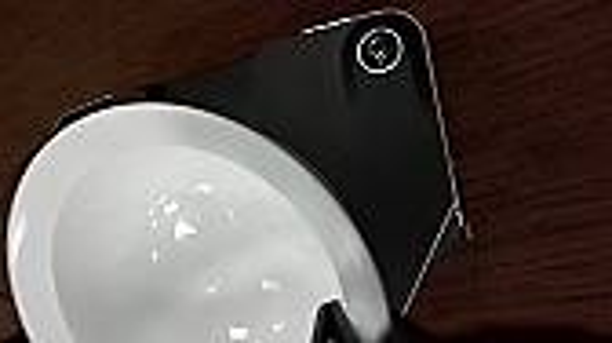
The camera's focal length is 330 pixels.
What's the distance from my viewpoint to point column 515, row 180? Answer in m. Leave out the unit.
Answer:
0.584
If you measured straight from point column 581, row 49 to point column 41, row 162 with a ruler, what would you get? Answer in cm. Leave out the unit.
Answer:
70.4
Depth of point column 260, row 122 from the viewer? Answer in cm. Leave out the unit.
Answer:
44.9
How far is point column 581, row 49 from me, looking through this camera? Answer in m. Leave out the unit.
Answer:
0.527
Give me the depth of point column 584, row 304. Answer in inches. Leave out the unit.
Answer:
23.2
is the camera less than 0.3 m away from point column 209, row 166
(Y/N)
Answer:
Y.
